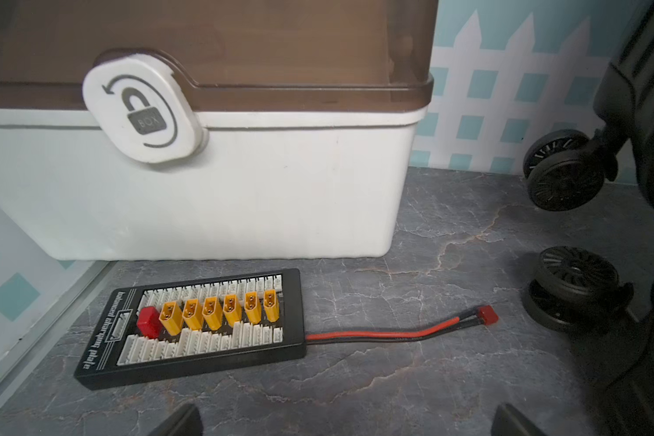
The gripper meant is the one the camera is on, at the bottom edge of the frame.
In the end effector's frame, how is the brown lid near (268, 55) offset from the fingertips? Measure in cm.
You'd move 4 cm to the left, 11 cm up and 12 cm forward.
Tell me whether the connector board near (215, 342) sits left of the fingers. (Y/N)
Y.
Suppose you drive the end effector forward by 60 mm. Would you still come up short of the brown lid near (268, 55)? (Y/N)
Y.
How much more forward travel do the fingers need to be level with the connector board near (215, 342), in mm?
Roughly 88 mm.
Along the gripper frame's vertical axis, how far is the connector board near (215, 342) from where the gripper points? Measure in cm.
Move the gripper 5 cm down.
